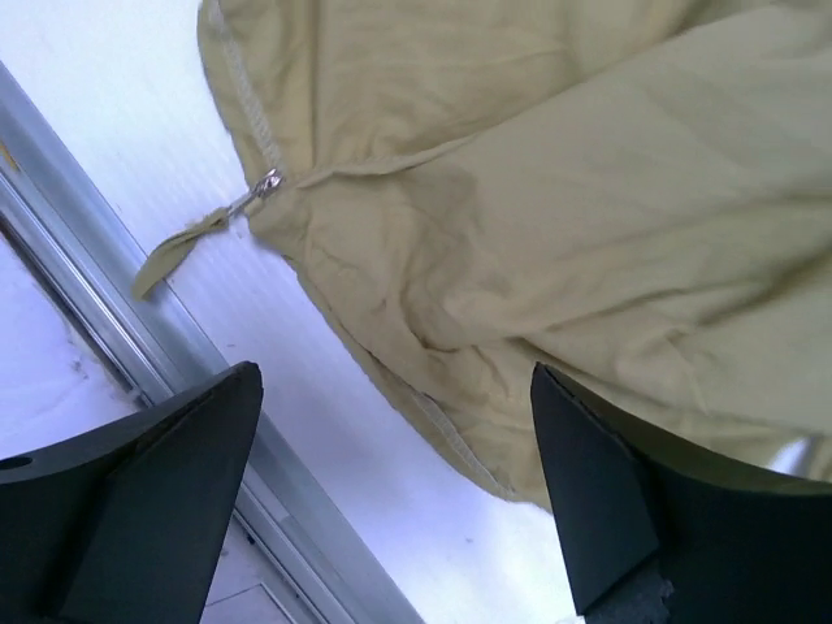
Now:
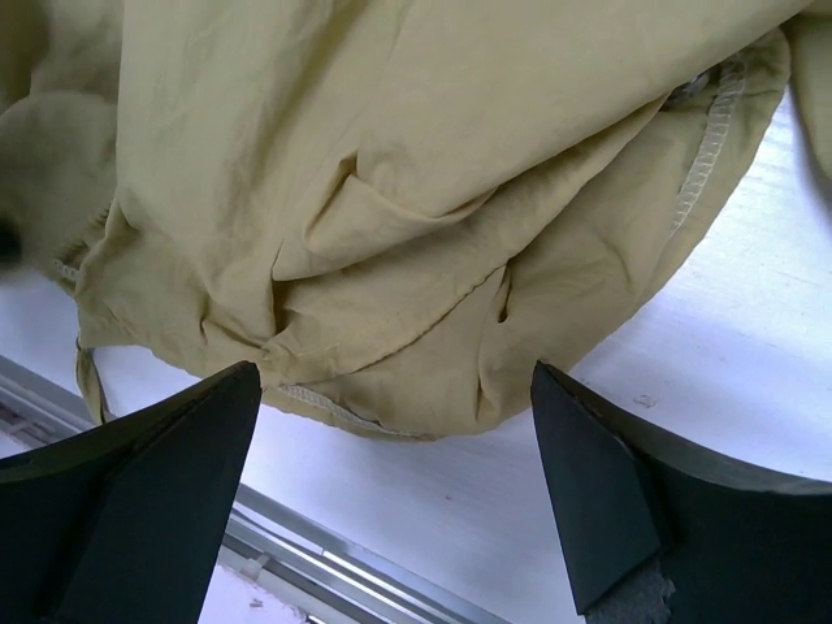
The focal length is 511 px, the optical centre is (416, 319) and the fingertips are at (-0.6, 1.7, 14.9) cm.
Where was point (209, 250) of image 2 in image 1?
[493, 277]
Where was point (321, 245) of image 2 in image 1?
[628, 371]
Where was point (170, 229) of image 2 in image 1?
[477, 237]
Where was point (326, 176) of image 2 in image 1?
[661, 331]
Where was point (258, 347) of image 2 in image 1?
[424, 347]
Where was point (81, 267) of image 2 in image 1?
[331, 169]
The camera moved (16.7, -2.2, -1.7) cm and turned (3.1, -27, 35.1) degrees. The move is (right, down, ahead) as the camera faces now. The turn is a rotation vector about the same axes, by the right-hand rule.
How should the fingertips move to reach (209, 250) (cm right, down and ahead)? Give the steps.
Same point in image 1: (493, 277)
Lens distortion: small
Without the rotation = (493, 277) rotated by (-3.1, 27, -35.1) degrees = (721, 174)
Parallax in x = 721 - 209 = 512 px
Pixels from centre = 721 - 416 = 305 px
Depth = (focal length * move right - pixels from centre * move ahead) / parallax = (511 * 16.7 - 305 * (-1.7)) / 512 = (8533.7 - (-518.5)) / 512 = 9052.2 / 512 = 17.7 cm
Right of the camera = (x - centre x) * depth / focal length = (209 - 416) * 17.7 / 511 = -7.2 cm
Down from the camera = (y - centre y) * depth / focal length = (250 - 319) * 17.7 / 511 = -2.4 cm
From the fingertips = (right, down, depth) - fingertips = (-7.2, -2.4, 17.7) - (-0.6, 1.7, 14.9) = (-6.6, -4.1, 2.8) cm
Between the fingers? no
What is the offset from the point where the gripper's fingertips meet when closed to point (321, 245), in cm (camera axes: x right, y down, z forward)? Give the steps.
Same point in image 1: (628, 371)
Lens distortion: small
Without the rotation = (628, 371) rotated by (-3.1, 27, -35.1) degrees = (992, 145)
Parallax in x = 992 - 321 = 671 px
Pixels from centre = 992 - 416 = 576 px
Depth = (focal length * move right - pixels from centre * move ahead) / parallax = (511 * 16.7 - 576 * (-1.7)) / 671 = (8533.7 - (-979.2)) / 671 = 9512.9 / 671 = 14.2 cm
Right of the camera = (x - centre x) * depth / focal length = (321 - 416) * 14.2 / 511 = -2.6 cm
Down from the camera = (y - centre y) * depth / focal length = (245 - 319) * 14.2 / 511 = -2.1 cm
From the fingertips = (right, down, depth) - fingertips = (-2.6, -2.1, 14.2) - (-0.6, 1.7, 14.9) = (-2.0, -3.8, -0.7) cm
Between the fingers? no
